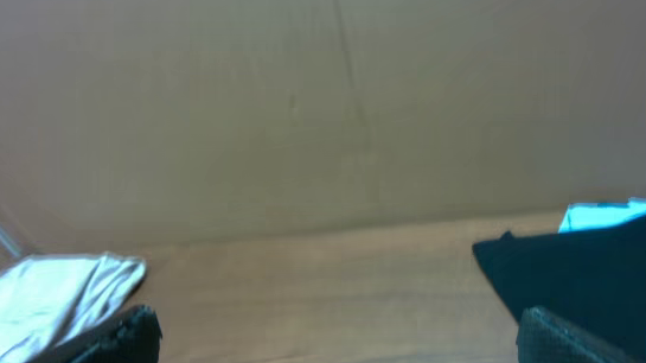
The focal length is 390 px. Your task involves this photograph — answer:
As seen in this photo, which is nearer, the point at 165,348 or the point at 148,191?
the point at 165,348

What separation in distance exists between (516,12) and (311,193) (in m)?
0.419

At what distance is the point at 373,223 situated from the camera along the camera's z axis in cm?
70.8

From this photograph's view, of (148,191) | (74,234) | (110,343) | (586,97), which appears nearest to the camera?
(110,343)

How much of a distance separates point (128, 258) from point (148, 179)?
20.0 centimetres

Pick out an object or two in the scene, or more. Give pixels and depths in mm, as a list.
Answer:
- brown back wall [341, 94]: 589 mm

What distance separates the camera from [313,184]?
2.250ft

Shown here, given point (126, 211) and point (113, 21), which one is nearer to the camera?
point (113, 21)

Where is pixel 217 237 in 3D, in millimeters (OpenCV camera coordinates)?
(-215, 115, 794)

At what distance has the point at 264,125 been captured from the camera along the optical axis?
0.639 metres

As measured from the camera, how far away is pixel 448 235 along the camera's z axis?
627 millimetres

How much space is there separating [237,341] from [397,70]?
0.453 m

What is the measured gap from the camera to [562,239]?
1.753 feet

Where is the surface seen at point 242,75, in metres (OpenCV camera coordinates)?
(-0.123, -0.163, 0.599)

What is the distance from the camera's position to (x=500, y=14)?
0.494 m

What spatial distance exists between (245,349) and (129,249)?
456 mm

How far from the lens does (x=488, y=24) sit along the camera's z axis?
504 mm

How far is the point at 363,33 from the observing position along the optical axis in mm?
537
